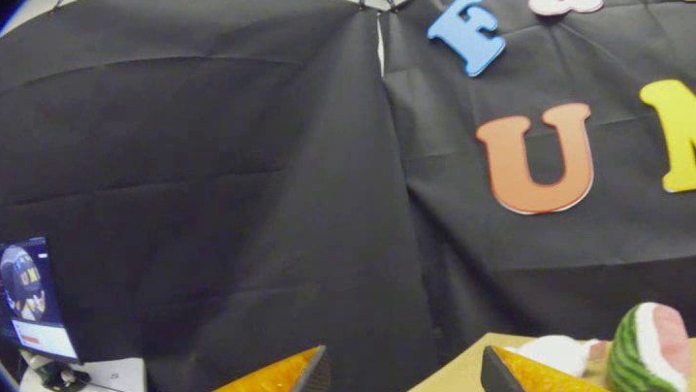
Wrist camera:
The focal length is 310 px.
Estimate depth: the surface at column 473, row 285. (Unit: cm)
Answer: 89.1 centimetres
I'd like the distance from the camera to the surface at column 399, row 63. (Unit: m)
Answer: 1.073 metres
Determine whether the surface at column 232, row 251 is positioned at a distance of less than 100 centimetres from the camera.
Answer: yes
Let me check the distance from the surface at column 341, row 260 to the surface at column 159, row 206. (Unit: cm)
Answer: 55.4 centimetres
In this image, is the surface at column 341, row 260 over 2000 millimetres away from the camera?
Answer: no
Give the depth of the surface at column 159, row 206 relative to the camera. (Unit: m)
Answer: 0.709 metres
